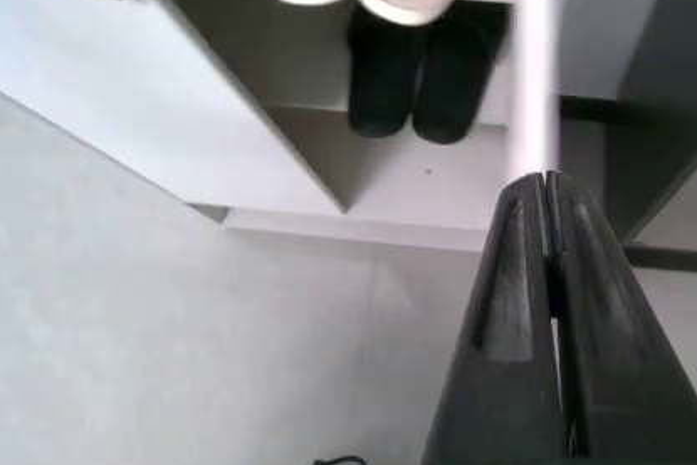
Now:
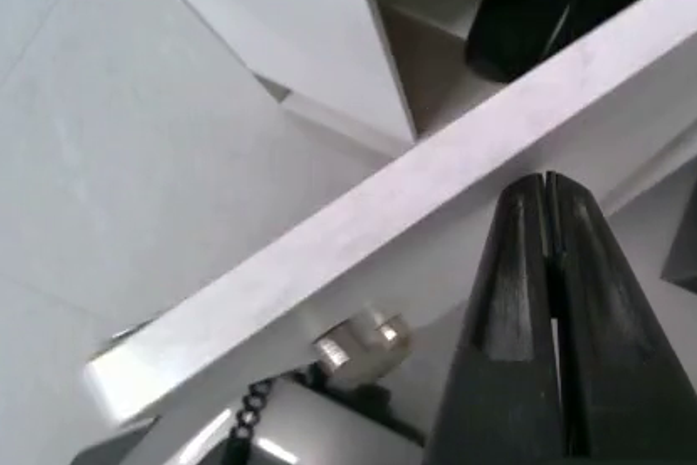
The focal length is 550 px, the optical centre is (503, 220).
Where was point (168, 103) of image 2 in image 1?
[120, 256]
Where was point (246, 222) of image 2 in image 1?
[218, 338]
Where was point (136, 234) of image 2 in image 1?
[121, 382]
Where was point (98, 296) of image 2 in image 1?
[99, 452]
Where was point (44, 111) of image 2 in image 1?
[7, 300]
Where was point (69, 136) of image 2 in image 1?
[36, 315]
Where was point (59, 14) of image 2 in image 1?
[0, 210]
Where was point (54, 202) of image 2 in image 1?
[36, 379]
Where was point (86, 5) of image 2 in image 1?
[23, 195]
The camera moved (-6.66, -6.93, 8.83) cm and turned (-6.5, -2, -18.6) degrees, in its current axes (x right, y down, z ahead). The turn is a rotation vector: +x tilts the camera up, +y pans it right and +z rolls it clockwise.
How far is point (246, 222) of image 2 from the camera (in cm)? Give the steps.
Match in image 1: (218, 338)
Lens distortion: small
Without the rotation = (218, 338) rotated by (6.5, 2, 18.6) degrees = (232, 183)
Disparity in y = 183 - 222 = -39 px
Pixels from centre = 183 - 220 = -37 px
Depth = (focal length * move down - pixels from centre * move ahead) / disparity = (550 * (-6.93) - (-37) * 8.83) / (-39) = (-3811.5 - (-326.71)) / (-39) = -3484.79 / (-39) = 89.4 cm
